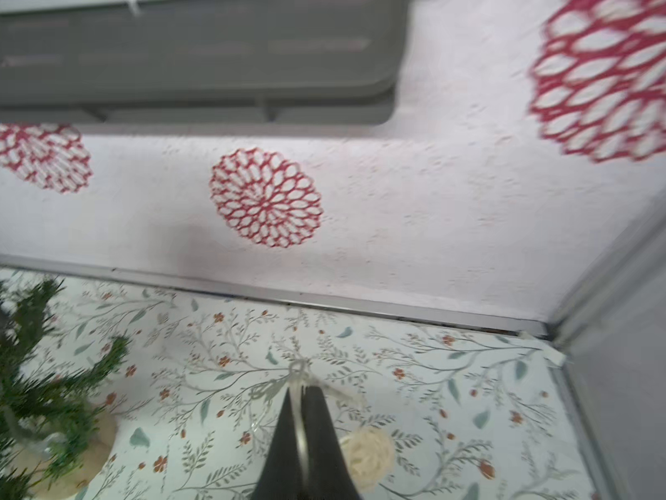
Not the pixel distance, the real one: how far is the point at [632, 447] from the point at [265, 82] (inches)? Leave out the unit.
21.9
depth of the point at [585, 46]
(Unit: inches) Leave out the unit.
9.7
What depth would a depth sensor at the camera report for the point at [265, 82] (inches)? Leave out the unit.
7.7
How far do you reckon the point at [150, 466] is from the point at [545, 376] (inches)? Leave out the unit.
20.9
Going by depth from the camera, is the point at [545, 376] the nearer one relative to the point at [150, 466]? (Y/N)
N.
